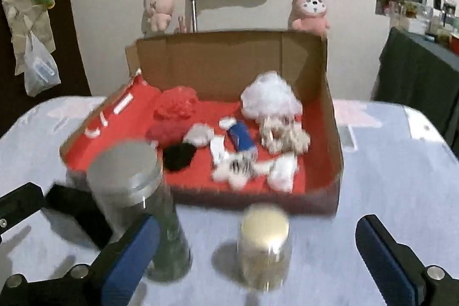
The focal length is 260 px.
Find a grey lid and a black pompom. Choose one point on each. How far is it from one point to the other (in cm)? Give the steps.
Grey lid: pixel (122, 165), depth ≈ 16.6 cm
Black pompom: pixel (179, 155), depth ≈ 33.1 cm
Difference across the image ≈ 0.6 cm
Depth difference = 33.1 - 16.6 = 16.5 cm
Total distance = sqrt(difference across the image^2 + depth difference^2) = sqrt(0.6^2 + 16.5^2) = 16.5 cm
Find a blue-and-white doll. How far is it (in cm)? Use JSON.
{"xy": [240, 138], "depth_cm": 37.3}
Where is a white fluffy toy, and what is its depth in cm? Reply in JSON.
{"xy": [270, 97], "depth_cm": 39.7}
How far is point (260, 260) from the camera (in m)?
0.180
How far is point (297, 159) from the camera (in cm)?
35.6
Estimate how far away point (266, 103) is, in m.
0.397
